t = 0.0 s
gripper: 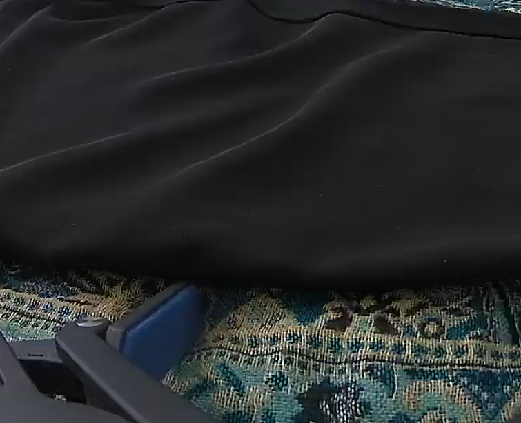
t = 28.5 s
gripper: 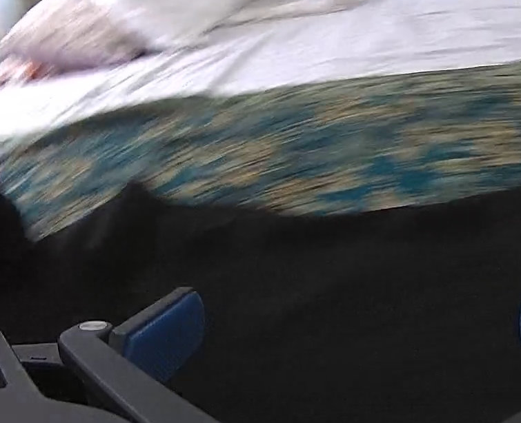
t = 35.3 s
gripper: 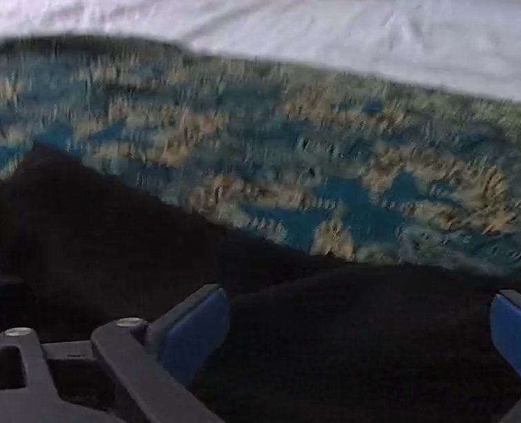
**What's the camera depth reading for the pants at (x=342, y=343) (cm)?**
18.7 centimetres.

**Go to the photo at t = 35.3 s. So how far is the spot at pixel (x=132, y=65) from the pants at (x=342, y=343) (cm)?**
43.9 centimetres.

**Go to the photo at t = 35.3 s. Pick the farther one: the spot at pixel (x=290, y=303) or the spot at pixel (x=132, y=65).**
The spot at pixel (x=132, y=65).

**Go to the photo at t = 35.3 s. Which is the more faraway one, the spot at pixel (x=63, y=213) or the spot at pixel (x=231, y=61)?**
The spot at pixel (x=231, y=61).

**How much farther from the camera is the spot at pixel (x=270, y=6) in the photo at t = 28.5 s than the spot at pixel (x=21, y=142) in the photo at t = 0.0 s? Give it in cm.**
125.7 centimetres.

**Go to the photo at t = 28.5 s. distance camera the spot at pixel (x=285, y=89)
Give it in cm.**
66.5 centimetres.

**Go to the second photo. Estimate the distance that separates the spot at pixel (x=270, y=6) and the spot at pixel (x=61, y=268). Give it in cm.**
129.1 centimetres.

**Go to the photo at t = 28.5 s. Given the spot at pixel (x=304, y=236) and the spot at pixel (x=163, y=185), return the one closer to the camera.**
The spot at pixel (x=304, y=236).

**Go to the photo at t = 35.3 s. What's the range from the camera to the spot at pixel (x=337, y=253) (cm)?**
27.9 centimetres.

